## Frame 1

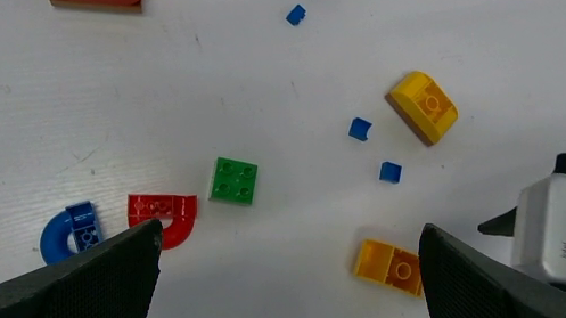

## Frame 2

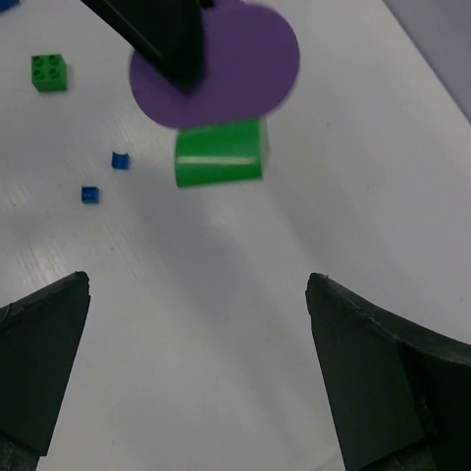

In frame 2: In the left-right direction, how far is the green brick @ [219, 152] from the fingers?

8 mm to the right

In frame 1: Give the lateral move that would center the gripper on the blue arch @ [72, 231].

156 mm to the left

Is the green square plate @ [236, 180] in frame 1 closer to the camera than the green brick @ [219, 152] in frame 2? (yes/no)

No

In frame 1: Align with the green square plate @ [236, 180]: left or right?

Left

